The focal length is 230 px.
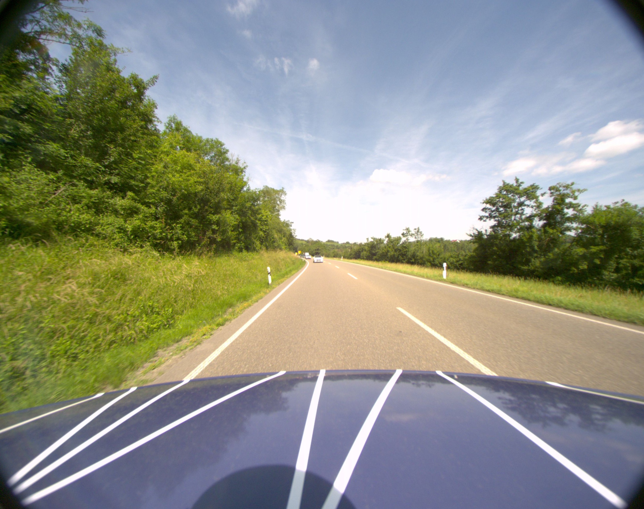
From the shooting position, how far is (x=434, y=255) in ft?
138

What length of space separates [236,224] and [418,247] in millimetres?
43040

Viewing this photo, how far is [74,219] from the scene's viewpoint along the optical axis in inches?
260

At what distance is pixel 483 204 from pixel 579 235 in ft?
30.2

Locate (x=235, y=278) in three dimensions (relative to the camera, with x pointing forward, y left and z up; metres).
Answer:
(12.06, 4.67, -1.15)

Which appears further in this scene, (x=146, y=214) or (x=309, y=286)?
(x=309, y=286)

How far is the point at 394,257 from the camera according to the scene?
64.0 m

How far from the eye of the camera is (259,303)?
26.5ft

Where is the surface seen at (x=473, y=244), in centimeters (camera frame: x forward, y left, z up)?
(3326, -2217, 181)

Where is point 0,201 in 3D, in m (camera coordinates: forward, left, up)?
(4.94, 7.06, 1.22)

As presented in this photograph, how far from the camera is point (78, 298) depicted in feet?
14.6

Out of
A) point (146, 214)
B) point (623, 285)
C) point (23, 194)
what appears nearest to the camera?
point (23, 194)

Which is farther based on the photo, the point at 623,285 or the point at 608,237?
the point at 608,237

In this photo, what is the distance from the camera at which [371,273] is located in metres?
18.8

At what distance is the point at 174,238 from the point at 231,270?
11.3ft

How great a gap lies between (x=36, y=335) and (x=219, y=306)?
3.77m

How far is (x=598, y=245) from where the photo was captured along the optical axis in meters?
18.9

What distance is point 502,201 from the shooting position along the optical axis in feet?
90.5

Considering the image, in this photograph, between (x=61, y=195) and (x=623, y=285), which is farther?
(x=623, y=285)

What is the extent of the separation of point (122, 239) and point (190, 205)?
13.1ft

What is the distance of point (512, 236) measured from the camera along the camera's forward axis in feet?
92.9

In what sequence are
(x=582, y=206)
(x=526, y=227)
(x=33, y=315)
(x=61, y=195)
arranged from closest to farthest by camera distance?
1. (x=33, y=315)
2. (x=61, y=195)
3. (x=582, y=206)
4. (x=526, y=227)

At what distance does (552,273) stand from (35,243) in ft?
113
